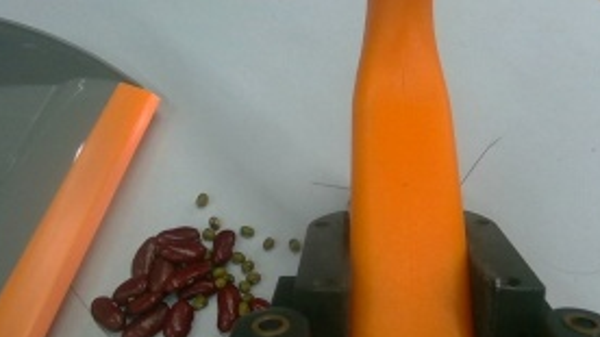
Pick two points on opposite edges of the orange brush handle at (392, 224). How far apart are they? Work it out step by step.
True size ~ 2.1 cm
Edges: (353, 226), (462, 222)
Size in pixels = sqrt((462 - 353)**2 + (226 - 222)**2) = 109 px
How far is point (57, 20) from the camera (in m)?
0.226
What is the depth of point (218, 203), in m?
0.188
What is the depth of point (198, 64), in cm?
22.0
